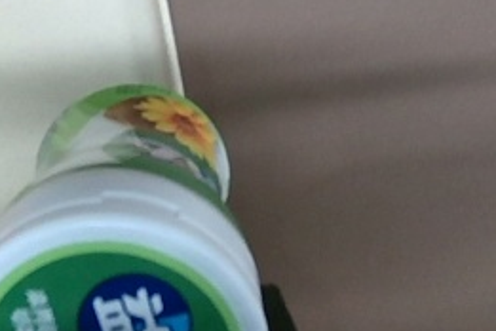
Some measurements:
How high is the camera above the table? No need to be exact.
Approximately 30 cm
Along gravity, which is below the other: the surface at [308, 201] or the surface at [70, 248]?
The surface at [308, 201]
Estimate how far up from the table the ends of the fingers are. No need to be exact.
Approximately 16 cm
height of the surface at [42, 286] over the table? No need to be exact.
Approximately 20 cm
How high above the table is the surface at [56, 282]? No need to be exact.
Approximately 20 cm
